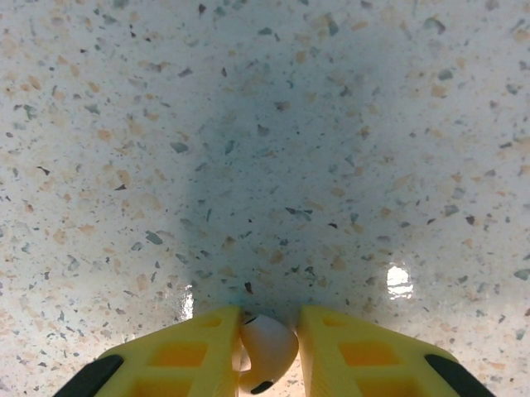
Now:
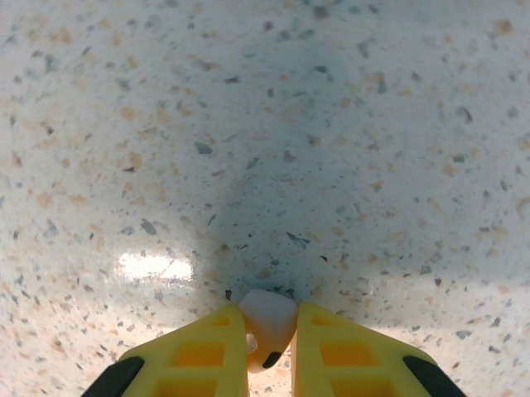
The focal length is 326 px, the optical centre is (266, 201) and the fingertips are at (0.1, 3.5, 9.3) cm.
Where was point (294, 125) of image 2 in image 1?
[257, 96]
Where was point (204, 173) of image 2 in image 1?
[187, 171]
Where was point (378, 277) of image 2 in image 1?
[399, 231]
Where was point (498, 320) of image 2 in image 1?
out of view
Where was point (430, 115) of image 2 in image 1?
[395, 39]
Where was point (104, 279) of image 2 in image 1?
[131, 299]
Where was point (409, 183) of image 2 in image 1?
[398, 119]
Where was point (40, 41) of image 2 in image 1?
[16, 95]
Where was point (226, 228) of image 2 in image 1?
[225, 220]
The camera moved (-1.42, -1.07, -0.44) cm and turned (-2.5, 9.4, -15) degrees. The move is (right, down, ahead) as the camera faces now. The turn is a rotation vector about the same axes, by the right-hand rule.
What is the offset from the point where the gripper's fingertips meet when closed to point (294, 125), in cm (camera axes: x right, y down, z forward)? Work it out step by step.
Match in image 1: (257, 96)
Lens distortion: small
Without the rotation = (257, 96) rotated by (2.5, -9.4, 15) degrees = (233, 73)
Shift in x = 233 - 294 = -61 px
Pixels from centre = 233 - 266 = -33 px
Depth = (focal length · move right - pixels from centre · move ahead) / shift = (326 · (-1.42) - (-33) · (-0.44)) / (-61) = (-462.92 - 14.52) / (-61) = -477.44 / (-61) = 7.8 cm
Right of the camera = (x - centre x) · depth / focal length = (294 - 266) · 7.8 / 326 = 0.7 cm
Down from the camera = (y - centre y) · depth / focal length = (125 - 201) · 7.8 / 326 = -1.8 cm
Offset = (right, down, depth) - fingertips = (0.7, -1.8, 7.8) - (0.1, 3.5, 9.3) = (0.6, -5.3, -1.5) cm
Between the fingers? no
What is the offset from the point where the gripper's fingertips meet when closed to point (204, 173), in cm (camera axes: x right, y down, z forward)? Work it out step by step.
Match in image 1: (187, 171)
Lens distortion: small
Without the rotation = (187, 171) rotated by (2.5, -9.4, 15) degrees = (141, 127)
Shift in x = 141 - 204 = -63 px
Pixels from centre = 141 - 266 = -125 px
Depth = (focal length · move right - pixels from centre · move ahead) / shift = (326 · (-1.42) - (-125) · (-0.44)) / (-63) = (-462.92 - 55) / (-63) = -517.92 / (-63) = 8.2 cm
Right of the camera = (x - centre x) · depth / focal length = (204 - 266) · 8.2 / 326 = -1.6 cm
Down from the camera = (y - centre y) · depth / focal length = (173 - 201) · 8.2 / 326 = -0.7 cm
Offset = (right, down, depth) - fingertips = (-1.6, -0.7, 8.2) - (0.1, 3.5, 9.3) = (-1.7, -4.2, -1.1) cm
Between the fingers? no
